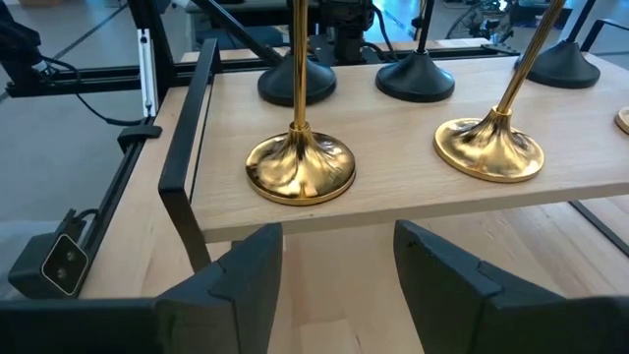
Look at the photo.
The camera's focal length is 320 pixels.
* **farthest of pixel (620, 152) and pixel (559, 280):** Pixel (559, 280).
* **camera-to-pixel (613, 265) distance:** 31.4 cm.
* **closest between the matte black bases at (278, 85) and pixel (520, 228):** The matte black bases at (278, 85).
